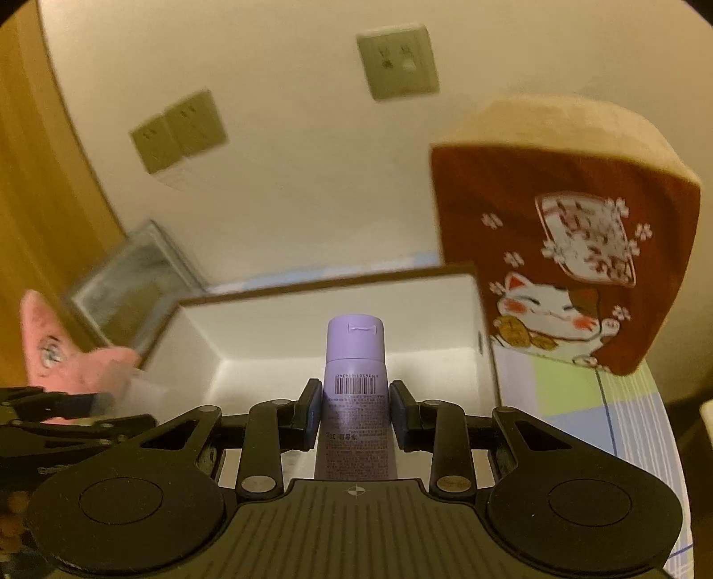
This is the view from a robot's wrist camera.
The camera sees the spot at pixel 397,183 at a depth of 0.430 m.
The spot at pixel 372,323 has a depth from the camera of 0.144 m.
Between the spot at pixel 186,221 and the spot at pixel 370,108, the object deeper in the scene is the spot at pixel 186,221.
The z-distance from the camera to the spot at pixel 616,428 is 0.231 m.
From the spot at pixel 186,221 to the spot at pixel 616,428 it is 0.661 m.
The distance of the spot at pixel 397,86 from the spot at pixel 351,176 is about 0.141 m.
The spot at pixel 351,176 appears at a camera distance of 0.431 m.
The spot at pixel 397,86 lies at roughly 0.337 m from the camera.
